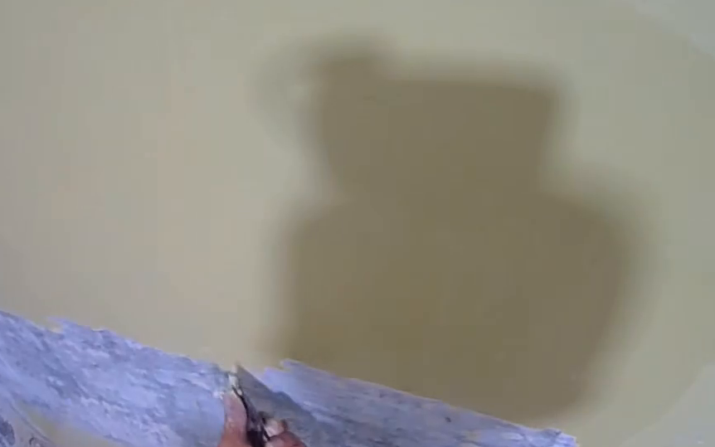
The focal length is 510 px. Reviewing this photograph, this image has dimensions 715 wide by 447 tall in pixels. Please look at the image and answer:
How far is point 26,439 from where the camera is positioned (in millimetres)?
1366

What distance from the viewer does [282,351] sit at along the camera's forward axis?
0.444 metres

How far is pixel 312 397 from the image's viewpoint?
1.575 feet

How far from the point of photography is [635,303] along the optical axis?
27.4 centimetres
